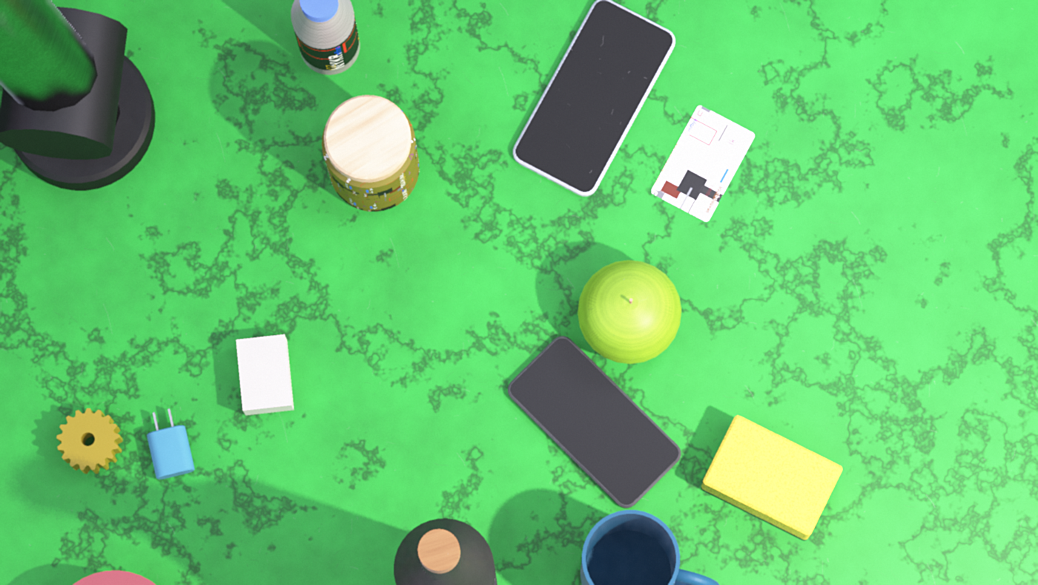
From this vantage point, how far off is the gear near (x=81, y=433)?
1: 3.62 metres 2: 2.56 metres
2
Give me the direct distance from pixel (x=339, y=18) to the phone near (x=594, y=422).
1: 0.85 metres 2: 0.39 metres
2
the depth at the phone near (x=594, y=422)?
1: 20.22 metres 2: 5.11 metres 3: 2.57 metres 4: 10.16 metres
3
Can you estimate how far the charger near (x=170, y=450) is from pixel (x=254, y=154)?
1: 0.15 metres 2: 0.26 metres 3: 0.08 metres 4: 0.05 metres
2
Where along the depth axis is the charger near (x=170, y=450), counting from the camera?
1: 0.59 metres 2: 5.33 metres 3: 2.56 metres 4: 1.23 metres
3
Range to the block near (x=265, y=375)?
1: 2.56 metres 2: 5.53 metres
1
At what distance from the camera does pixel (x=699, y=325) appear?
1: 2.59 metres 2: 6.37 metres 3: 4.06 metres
1
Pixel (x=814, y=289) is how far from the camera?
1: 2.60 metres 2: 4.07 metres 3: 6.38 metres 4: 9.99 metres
1
